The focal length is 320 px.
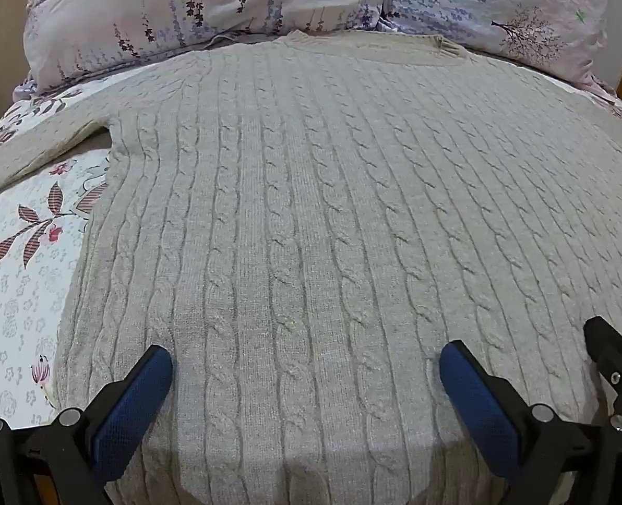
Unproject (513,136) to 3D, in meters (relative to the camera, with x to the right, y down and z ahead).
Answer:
(0.159, -0.091, 0.205)

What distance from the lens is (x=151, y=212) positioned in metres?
0.151

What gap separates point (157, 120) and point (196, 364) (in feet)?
0.603

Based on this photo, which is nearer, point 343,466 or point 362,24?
point 343,466

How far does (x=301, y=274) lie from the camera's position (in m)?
0.130

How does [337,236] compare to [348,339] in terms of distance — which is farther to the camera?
[337,236]

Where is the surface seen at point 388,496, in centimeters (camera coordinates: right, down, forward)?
(2.5, 7.8, 8.0)

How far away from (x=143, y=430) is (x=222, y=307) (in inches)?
2.23

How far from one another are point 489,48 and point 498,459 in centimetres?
50.8

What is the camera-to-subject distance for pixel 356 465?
86 millimetres

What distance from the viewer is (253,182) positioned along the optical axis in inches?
6.42

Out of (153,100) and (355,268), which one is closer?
(355,268)

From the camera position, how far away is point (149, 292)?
4.89 inches

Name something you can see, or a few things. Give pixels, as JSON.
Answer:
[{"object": "light grey cable-knit sweater", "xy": [307, 209]}]

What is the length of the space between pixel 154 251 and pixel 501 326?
15.5 centimetres

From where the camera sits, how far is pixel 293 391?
0.336 ft

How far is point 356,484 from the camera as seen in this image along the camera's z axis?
0.083 meters

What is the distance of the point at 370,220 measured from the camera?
0.146m
